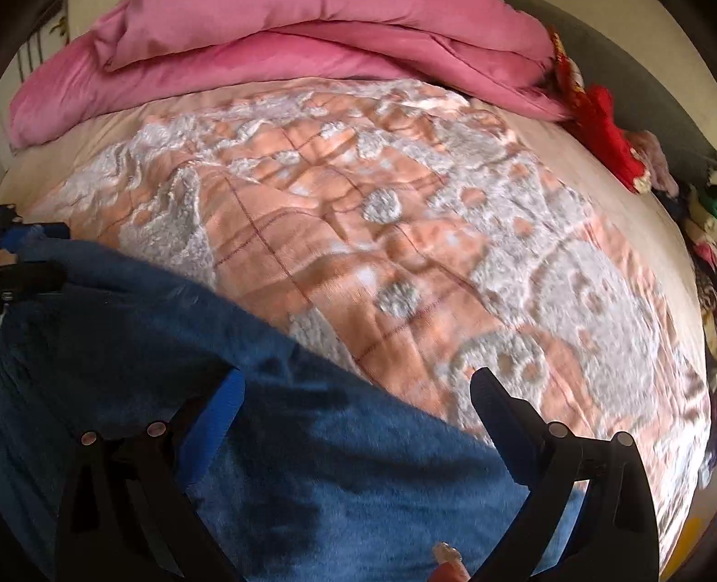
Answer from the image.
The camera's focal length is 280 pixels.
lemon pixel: Can't see any lemon
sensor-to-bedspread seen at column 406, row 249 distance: 150 mm
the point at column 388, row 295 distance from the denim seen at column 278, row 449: 85 mm
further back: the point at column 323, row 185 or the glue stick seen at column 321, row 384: No glue stick in view
